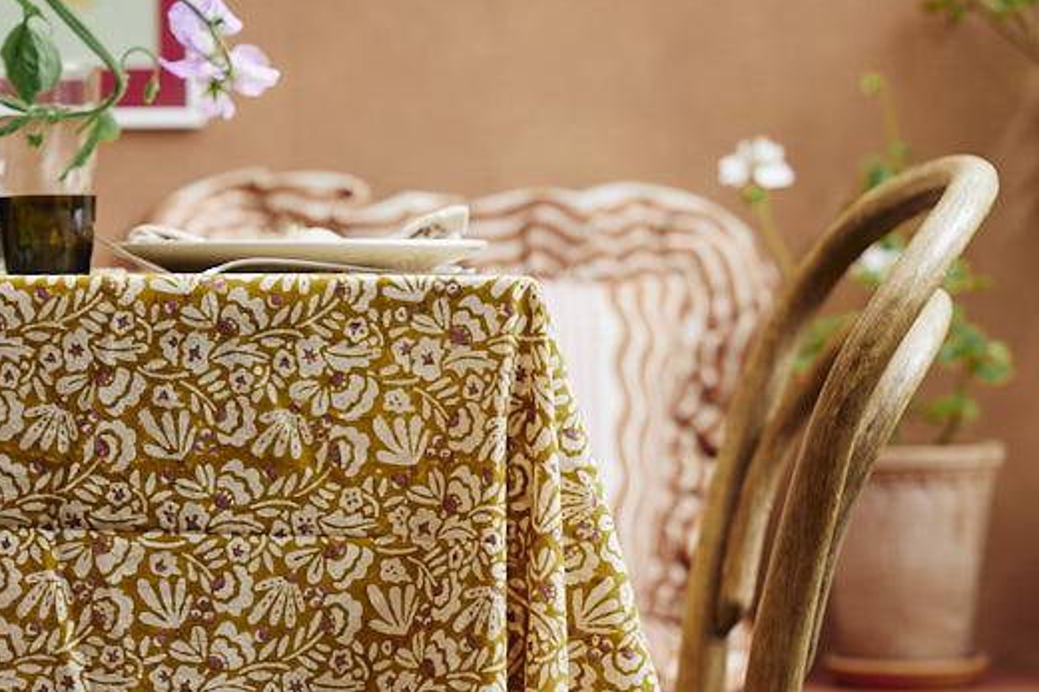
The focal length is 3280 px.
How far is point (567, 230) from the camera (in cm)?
319.6
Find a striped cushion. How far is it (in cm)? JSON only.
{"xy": [617, 367], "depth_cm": 305.9}
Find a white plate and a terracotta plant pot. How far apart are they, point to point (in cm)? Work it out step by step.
White plate: pixel (300, 256), depth ~ 194.7 cm
Terracotta plant pot: pixel (914, 567), depth ~ 309.2 cm
Difference across the image ~ 61.7 cm
Depth difference = 309.2 - 194.7 = 114.5 cm
Distance = sqrt(difference across the image**2 + depth difference**2) = sqrt(61.7**2 + 114.5**2) = 130.1 cm
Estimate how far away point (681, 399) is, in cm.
312.6
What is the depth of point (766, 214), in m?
3.252
